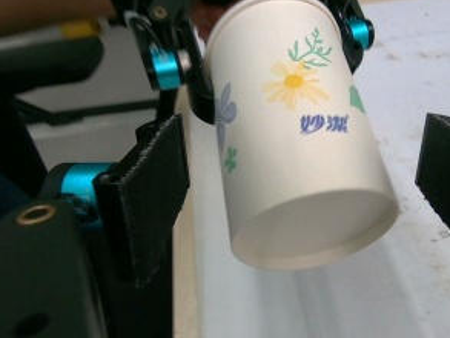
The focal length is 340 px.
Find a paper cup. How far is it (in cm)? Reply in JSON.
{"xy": [311, 198], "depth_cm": 8.6}
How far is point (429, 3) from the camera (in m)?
0.519
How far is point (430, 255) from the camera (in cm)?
20.8
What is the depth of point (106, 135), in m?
1.275
